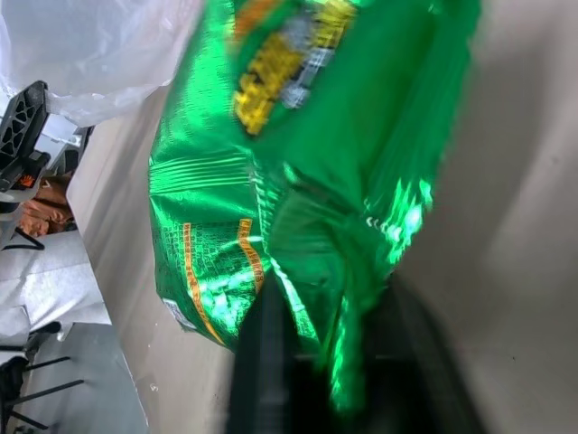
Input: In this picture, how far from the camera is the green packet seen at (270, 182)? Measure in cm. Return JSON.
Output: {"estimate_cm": 7.5}
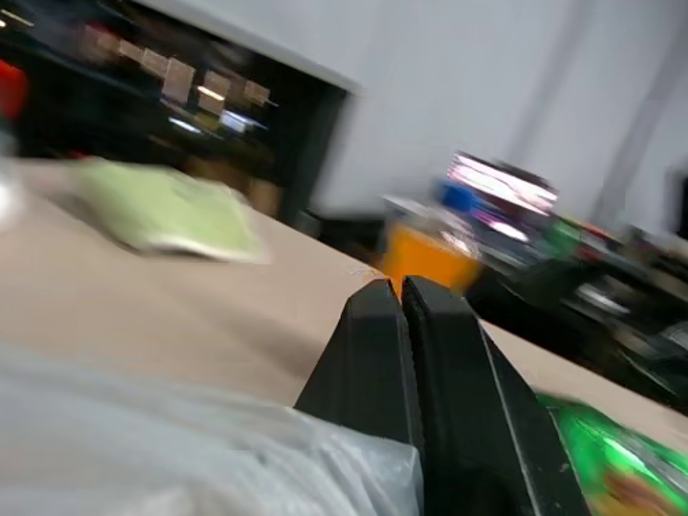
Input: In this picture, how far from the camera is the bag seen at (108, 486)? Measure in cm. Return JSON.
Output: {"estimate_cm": 5.8}
